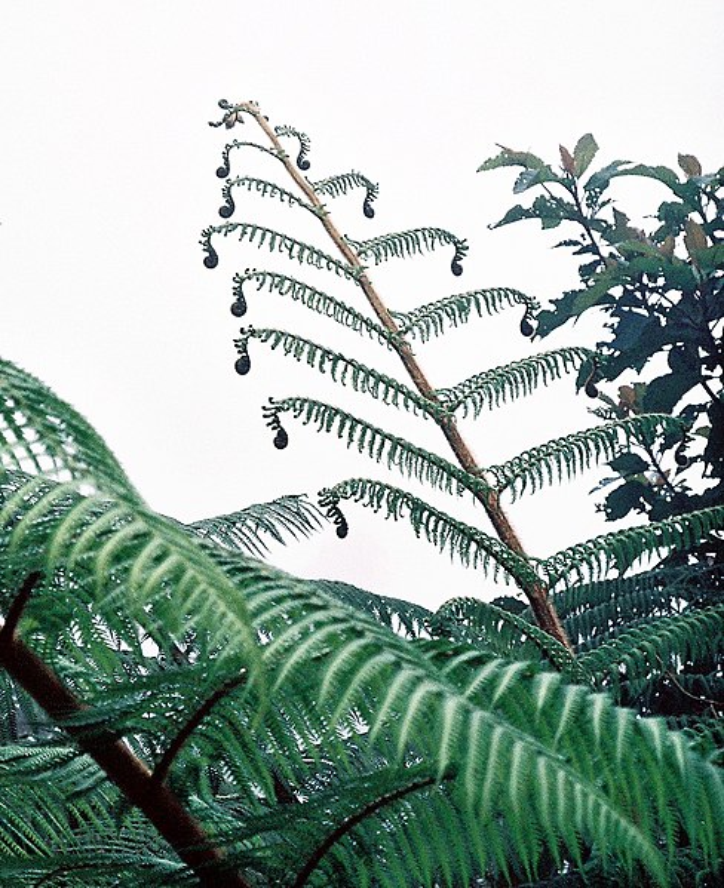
Next, the distance between the thick brown stalk at (423, 387) and the young fern shoot at (401, 346). [feet]
0.3 ft
Need depth of the thick brown stalk at (423, 387) from the camera. [feet]
11.8 ft
